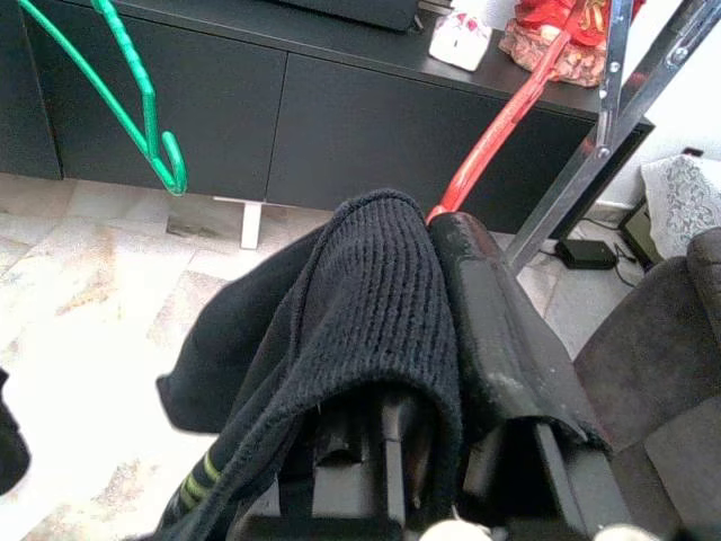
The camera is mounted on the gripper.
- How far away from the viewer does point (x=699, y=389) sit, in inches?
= 27.6
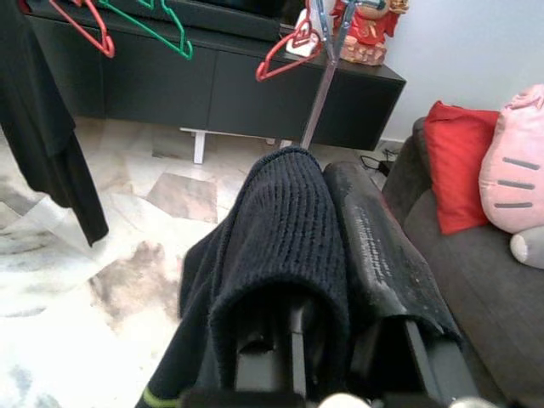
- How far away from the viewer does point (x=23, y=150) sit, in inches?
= 38.8
